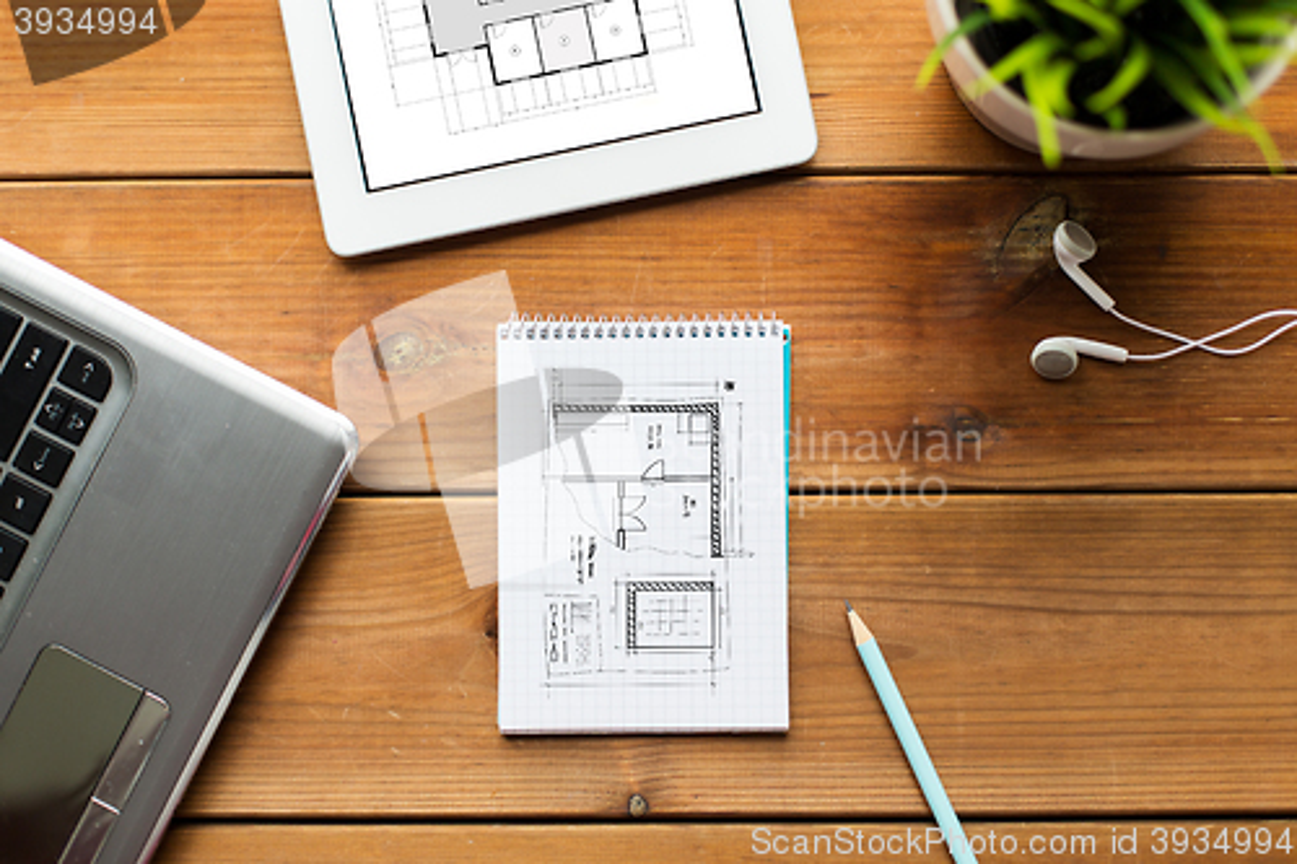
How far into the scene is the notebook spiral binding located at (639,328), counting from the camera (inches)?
22.3 in
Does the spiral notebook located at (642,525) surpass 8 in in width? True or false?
false
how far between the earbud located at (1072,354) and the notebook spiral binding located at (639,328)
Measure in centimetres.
21.8 cm
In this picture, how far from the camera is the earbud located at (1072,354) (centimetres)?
55.8 cm
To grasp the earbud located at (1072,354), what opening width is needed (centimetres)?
1.7 cm
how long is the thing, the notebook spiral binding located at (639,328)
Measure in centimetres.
14.3 cm
